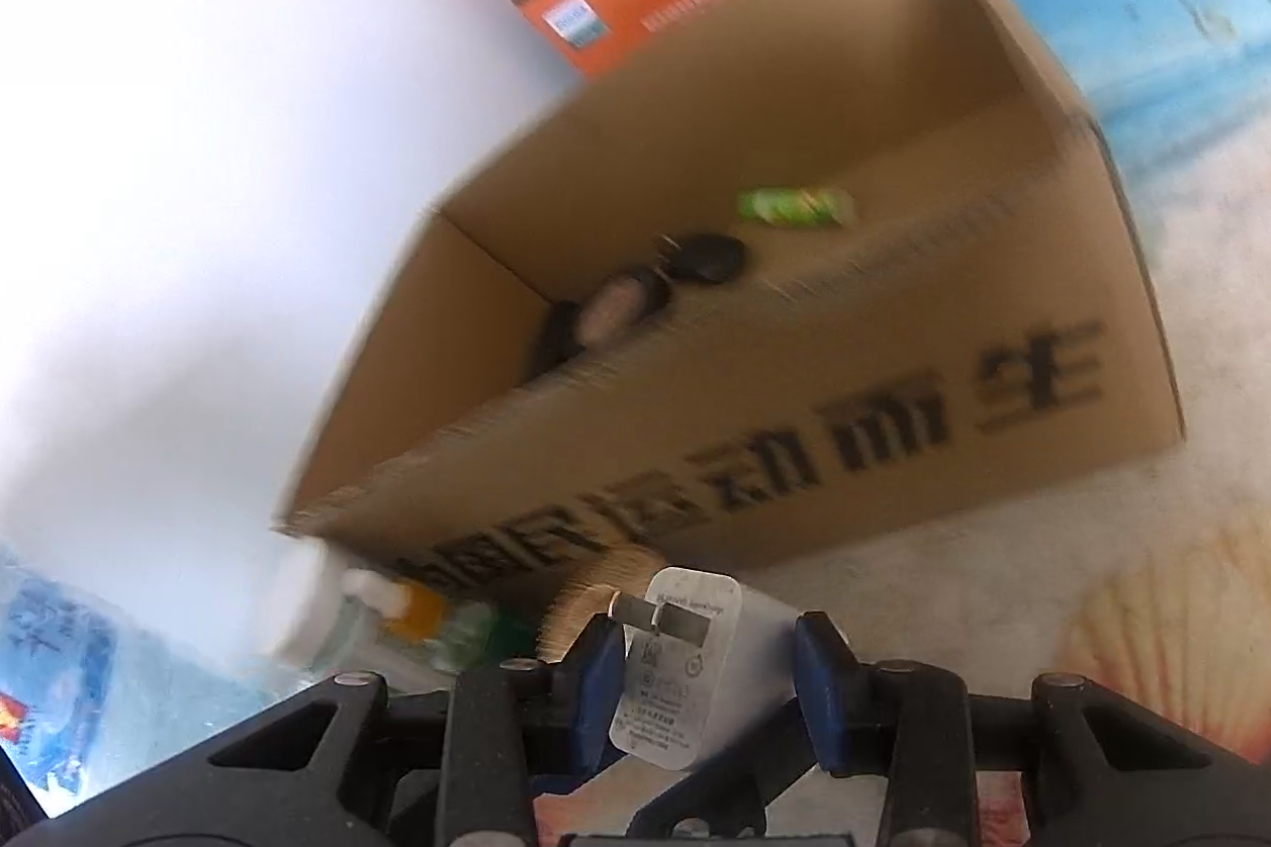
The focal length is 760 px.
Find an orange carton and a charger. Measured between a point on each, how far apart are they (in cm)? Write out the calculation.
Orange carton: at (635, 6), depth ~ 116.3 cm
Charger: at (691, 673), depth ~ 12.8 cm
Offset across the image ~ 83.4 cm
Depth offset = 116.3 - 12.8 = 103.5 cm
Straight-line distance = sqrt(offset across the image**2 + depth offset**2) = sqrt(83.4**2 + 103.5**2) = 132.9 cm
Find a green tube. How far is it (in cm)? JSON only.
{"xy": [797, 205], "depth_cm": 33.5}
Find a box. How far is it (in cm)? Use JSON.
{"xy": [817, 410], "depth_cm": 17.8}
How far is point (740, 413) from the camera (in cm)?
18.1
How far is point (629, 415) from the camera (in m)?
0.185
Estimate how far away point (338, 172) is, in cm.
96.8
